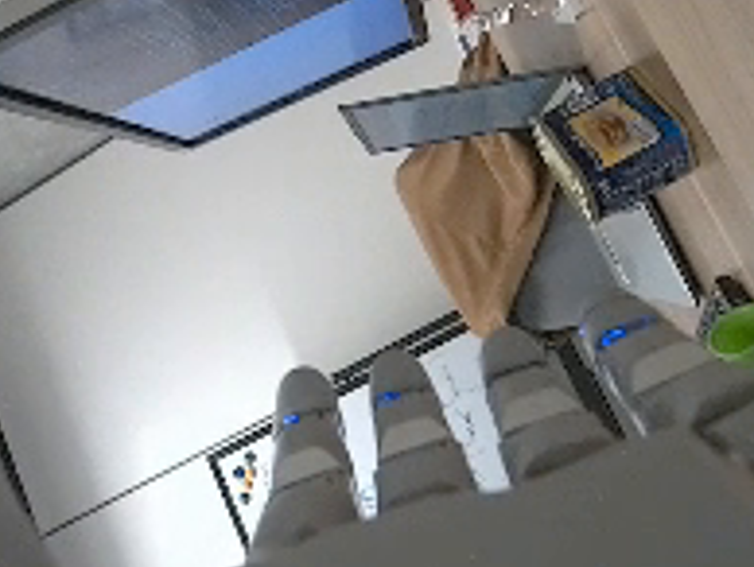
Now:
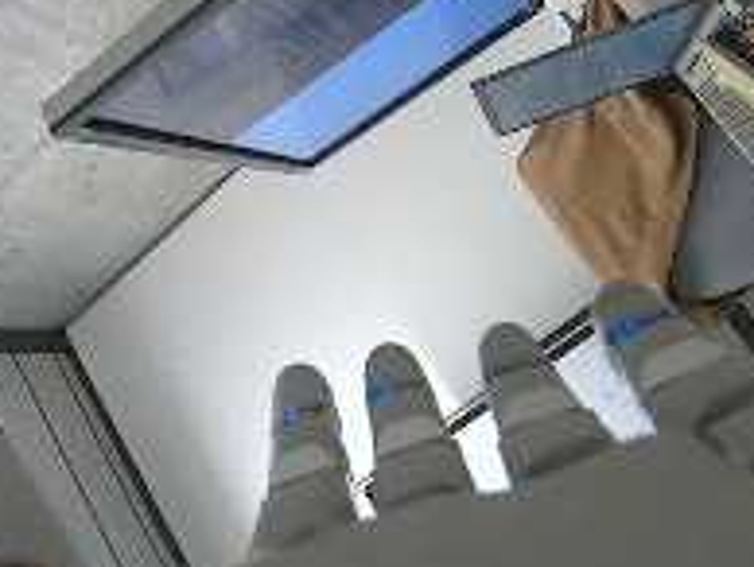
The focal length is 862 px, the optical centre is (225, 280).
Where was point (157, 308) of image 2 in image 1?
[33, 248]
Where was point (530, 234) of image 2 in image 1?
[397, 244]
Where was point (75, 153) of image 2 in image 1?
out of view
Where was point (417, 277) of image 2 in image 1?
[290, 264]
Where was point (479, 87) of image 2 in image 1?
[348, 112]
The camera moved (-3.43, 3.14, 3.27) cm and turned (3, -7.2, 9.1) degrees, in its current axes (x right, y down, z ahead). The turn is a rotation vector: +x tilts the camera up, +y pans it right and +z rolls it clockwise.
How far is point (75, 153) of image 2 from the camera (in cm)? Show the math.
Match in image 1: out of view, so can't triangulate
Estimated depth: about 198.3 cm
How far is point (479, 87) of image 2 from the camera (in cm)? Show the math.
Match in image 1: (348, 112)
Lens distortion: small, but non-square pixels can throw off triangulation
Estimated depth: about 82.8 cm
